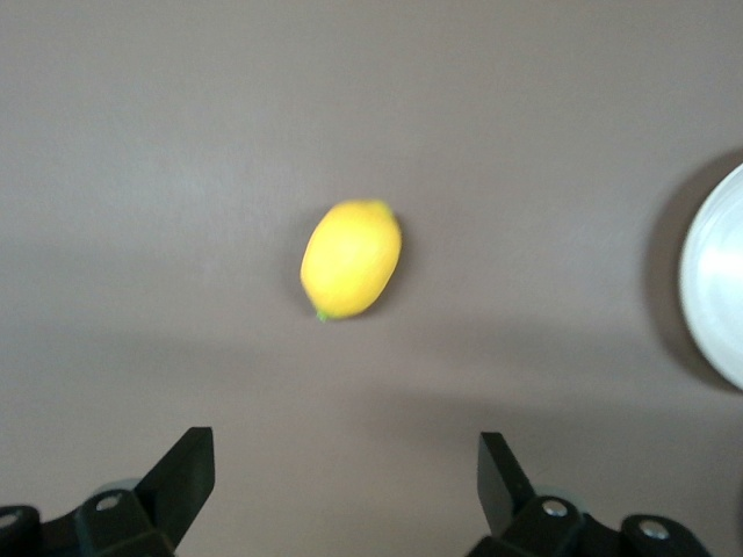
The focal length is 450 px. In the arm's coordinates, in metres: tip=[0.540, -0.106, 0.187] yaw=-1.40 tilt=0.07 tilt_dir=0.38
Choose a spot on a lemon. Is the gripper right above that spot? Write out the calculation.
Lemon: at (352, 254)
Spot straight below the gripper: (366, 356)
Gap right in the picture ≈ -0.005 m
Gap up in the picture ≈ 0.078 m
Picture right, in the arm's axes = (cos(yaw), sin(yaw)) = (cos(-1.40), sin(-1.40)) = (0.170, -0.985)
Picture up, in the arm's axes = (-sin(yaw), cos(yaw)) = (0.985, 0.170)
Move = gap right × picture right + gap up × picture up = -0.005 × (0.170, -0.985) + 0.078 × (0.985, 0.170) = (0.076, 0.018) m
New position = tip + move = (0.540, -0.106) + (0.076, 0.018) = (0.616, -0.088) m
Distance to move = √(0.076² + 0.018²) = 0.078 m
Lined up (within 0.02 m)? 0.078 ≥ 0.02, so no
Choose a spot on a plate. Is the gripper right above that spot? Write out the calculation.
Plate: at (711, 273)
Spot straight below the gripper: (366, 356)
Gap right in the picture ≈ 0.263 m
Gap up in the picture ≈ 0.062 m
Picture right, in the arm's axes = (cos(yaw), sin(yaw)) = (cos(-1.40), sin(-1.40)) = (0.170, -0.985)
Picture up, in the arm's axes = (-sin(yaw), cos(yaw)) = (0.985, 0.170)
Move = gap right × picture right + gap up × picture up = 0.263 × (0.170, -0.985) + 0.062 × (0.985, 0.170) = (0.106, -0.249) m
New position = tip + move = (0.540, -0.106) + (0.106, -0.249) = (0.646, -0.355) m
Distance to move = √(0.106² + (-0.249)²) = 0.271 m
Lined up (within 0.02 m)? 0.271 ≥ 0.02, so no
